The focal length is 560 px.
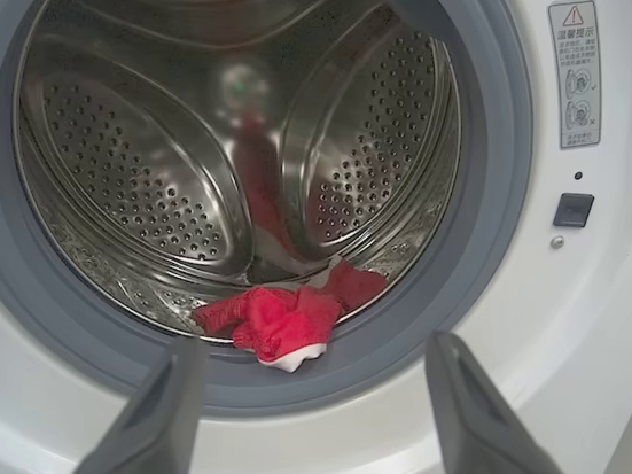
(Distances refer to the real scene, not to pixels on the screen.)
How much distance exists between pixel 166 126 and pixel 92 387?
391 millimetres

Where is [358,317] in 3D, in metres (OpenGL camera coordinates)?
(0.035, -0.064, -0.431)

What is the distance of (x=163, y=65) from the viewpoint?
66.2cm

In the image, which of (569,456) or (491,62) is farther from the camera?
(569,456)

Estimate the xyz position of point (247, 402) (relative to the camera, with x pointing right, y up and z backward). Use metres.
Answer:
(-0.049, -0.123, -0.400)

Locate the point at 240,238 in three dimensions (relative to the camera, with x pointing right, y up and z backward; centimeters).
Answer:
(-10.0, -0.5, -76.3)

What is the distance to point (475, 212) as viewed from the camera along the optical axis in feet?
1.21

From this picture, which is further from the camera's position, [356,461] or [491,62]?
[356,461]

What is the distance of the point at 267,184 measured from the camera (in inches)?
29.01

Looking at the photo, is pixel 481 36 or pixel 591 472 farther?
pixel 591 472

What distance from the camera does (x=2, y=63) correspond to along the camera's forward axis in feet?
0.98

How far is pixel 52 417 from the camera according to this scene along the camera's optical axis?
0.38m

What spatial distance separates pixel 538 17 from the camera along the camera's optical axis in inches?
12.70

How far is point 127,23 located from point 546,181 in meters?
0.48

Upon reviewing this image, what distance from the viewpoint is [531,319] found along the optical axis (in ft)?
1.32

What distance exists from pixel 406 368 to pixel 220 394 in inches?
5.42

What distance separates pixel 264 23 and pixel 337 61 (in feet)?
0.30

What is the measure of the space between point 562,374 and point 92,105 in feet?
1.88

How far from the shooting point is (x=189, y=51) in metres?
0.66

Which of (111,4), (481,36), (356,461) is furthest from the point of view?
(111,4)

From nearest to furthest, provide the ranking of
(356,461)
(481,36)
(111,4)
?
(481,36), (356,461), (111,4)

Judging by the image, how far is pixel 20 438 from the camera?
0.38 m

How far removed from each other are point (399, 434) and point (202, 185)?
0.42 m
